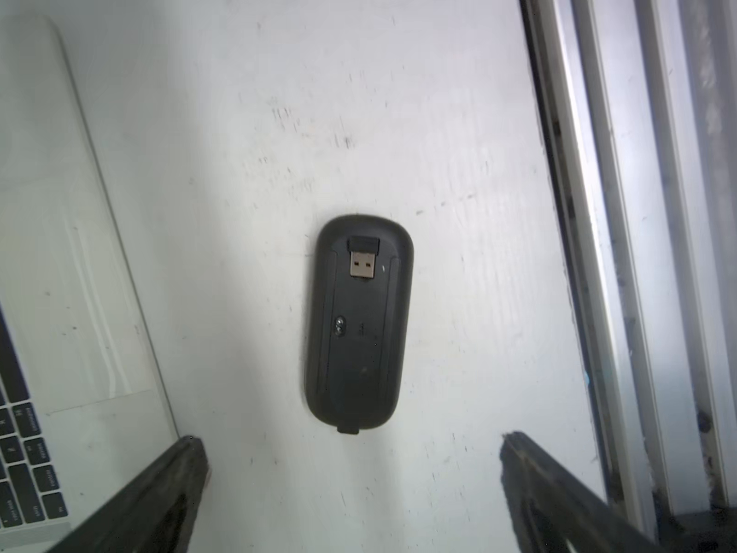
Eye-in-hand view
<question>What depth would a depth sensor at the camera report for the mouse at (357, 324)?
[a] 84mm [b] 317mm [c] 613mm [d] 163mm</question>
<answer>d</answer>
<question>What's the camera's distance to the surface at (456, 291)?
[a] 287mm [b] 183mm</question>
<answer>b</answer>
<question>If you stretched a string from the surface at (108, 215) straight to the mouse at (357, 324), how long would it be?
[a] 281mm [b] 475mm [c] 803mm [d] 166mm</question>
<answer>d</answer>
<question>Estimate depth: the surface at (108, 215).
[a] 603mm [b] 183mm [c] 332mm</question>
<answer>b</answer>
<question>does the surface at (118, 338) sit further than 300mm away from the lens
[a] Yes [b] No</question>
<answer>b</answer>
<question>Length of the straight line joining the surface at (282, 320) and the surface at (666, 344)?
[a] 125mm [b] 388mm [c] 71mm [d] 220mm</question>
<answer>d</answer>
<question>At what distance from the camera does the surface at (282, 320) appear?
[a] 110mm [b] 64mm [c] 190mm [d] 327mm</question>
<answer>c</answer>
